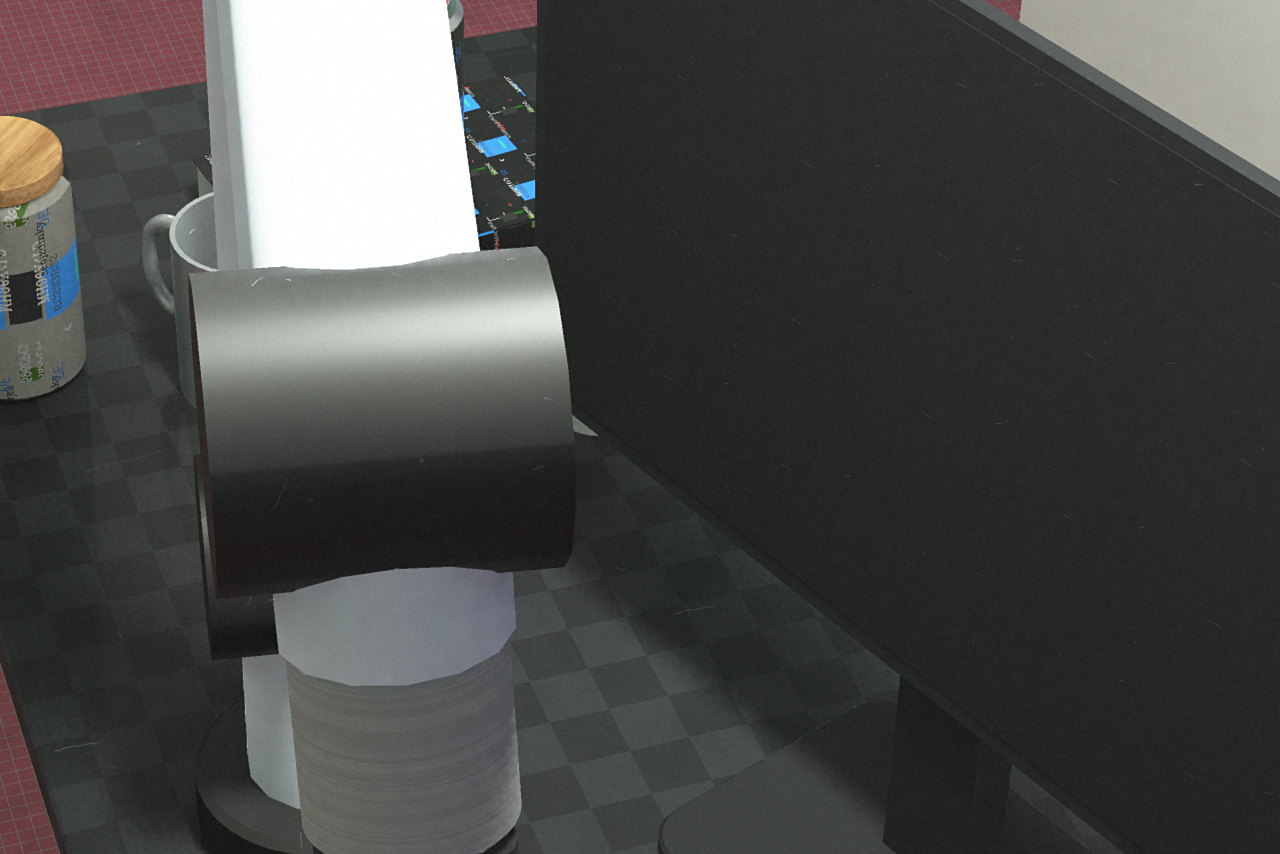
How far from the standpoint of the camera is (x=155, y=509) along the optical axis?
1897mm

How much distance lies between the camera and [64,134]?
2181 mm

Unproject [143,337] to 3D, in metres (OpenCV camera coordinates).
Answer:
(-0.294, -0.053, 2.018)

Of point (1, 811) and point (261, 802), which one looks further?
point (1, 811)

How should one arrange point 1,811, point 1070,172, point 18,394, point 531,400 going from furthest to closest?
1. point 1,811
2. point 18,394
3. point 1070,172
4. point 531,400

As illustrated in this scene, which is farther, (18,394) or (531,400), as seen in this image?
(18,394)

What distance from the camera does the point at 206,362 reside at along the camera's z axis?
972 mm

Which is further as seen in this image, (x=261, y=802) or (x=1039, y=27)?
(x=1039, y=27)

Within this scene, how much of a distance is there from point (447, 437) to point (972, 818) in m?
0.712

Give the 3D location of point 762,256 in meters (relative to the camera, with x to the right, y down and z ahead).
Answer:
(0.056, -0.078, 1.565)

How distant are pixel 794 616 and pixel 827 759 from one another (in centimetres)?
12.0

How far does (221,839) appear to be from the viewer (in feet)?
5.500

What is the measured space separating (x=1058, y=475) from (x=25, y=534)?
0.669 metres

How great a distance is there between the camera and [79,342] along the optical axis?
197.3 cm

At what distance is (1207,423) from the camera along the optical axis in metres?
1.365

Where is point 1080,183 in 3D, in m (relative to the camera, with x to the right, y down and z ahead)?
(0.177, -0.098, 1.368)

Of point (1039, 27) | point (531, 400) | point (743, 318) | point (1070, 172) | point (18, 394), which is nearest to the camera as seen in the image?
point (531, 400)

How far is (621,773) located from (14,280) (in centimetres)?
45.7

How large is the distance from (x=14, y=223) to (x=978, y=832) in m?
0.642

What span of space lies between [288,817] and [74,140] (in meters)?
0.658

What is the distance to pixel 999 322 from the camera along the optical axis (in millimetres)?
1445

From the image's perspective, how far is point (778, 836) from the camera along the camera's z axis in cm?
170.2

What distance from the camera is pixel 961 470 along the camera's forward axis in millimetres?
1508
